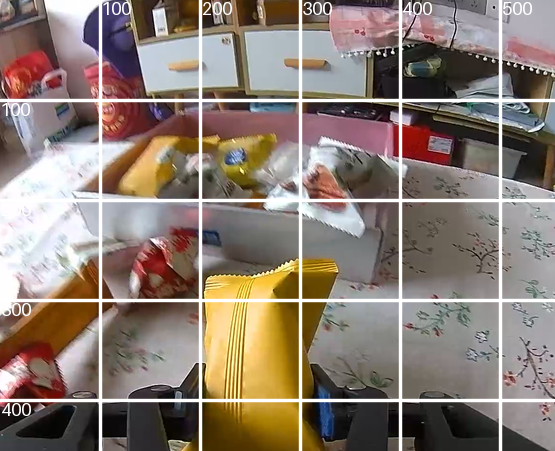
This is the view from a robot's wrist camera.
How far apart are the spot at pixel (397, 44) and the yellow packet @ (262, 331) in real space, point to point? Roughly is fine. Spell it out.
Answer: ninety-nine centimetres
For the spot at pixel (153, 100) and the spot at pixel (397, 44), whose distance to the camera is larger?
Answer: the spot at pixel (153, 100)
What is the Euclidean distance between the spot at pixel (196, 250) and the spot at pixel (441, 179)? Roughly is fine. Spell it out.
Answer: twenty-seven centimetres
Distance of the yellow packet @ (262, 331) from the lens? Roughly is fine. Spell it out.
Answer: twelve centimetres
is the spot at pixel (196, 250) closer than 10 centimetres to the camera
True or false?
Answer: false
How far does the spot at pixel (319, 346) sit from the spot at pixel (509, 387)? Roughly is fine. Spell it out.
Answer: twelve centimetres
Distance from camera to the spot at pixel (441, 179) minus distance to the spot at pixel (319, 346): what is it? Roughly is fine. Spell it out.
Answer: sixteen centimetres
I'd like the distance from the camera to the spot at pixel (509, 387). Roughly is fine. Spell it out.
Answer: sixteen centimetres
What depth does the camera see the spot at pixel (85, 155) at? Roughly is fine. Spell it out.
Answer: forty-seven centimetres
